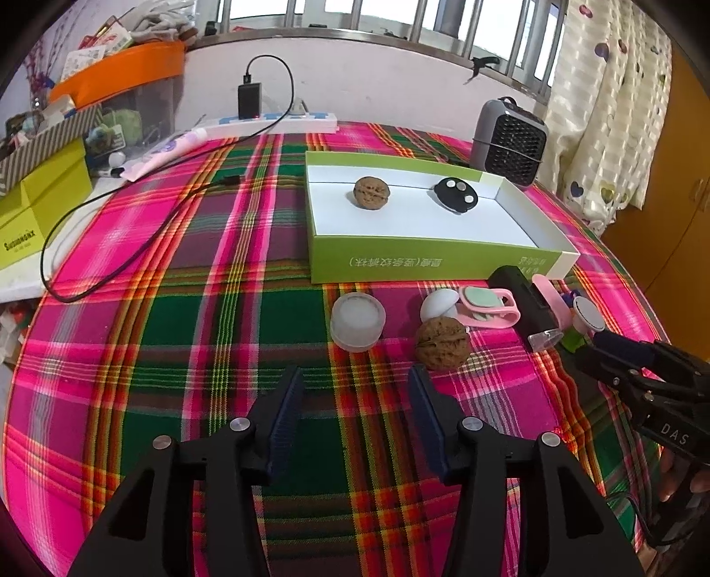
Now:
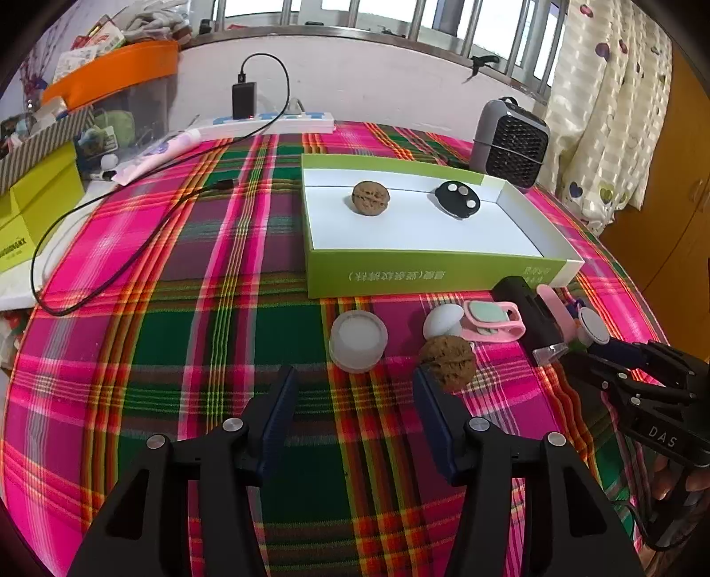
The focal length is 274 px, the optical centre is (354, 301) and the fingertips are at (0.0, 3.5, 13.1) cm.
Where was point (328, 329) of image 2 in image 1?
[329, 311]
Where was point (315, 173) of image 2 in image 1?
[318, 170]
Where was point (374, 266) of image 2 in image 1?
[373, 252]
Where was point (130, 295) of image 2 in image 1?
[140, 282]
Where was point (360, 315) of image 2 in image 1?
[360, 297]
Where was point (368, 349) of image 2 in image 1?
[368, 327]
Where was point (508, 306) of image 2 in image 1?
[503, 292]
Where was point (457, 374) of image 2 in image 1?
[452, 353]
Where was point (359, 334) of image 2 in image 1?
[358, 313]
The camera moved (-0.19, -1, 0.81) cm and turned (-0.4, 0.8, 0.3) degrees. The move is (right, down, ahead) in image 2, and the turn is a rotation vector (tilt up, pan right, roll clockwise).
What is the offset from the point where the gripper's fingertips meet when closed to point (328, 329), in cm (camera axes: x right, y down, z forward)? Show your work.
Match in image 1: (329, 311)
Lens distortion: small
With the camera's turn undone = (329, 311) rotated by (0.4, -0.8, -0.3) degrees = (325, 309)
Shift in y = 309 - 329 = -20 px
Pixels from centre = 309 - 301 = 8 px
Depth = (focal length * move down - pixels from centre * move ahead) / shift = (274 * (-1) - 8 * 0.81) / (-20) = (-274 - 6.48) / (-20) = -280.48 / (-20) = 14.0 cm
Right of the camera = (x - centre x) * depth / focal length = (328 - 354) * 14.0 / 274 = -1.3 cm
Down from the camera = (y - centre y) * depth / focal length = (329 - 301) * 14.0 / 274 = 1.4 cm
Offset = (right, down, depth) - fingertips = (-1.3, 1.4, 14.0) - (0.0, 3.5, 13.1) = (-1.3, -2.1, 0.9) cm
Between the fingers? maybe
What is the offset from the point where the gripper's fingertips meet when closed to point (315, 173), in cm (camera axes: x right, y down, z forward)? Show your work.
Match in image 1: (318, 170)
Lens distortion: small
With the camera's turn undone = (318, 170) rotated by (0.4, -0.8, -0.3) degrees = (313, 168)
Shift in y = 168 - 173 = -5 px, too small to triangulate
Estimated depth: about 23.4 cm
Right of the camera: about -3.7 cm
Down from the camera: about -12.0 cm
Offset = (right, down, depth) - fingertips = (-3.7, -12.0, 23.4) - (0.0, 3.5, 13.1) = (-3.7, -15.5, 10.3) cm
Between the fingers? no
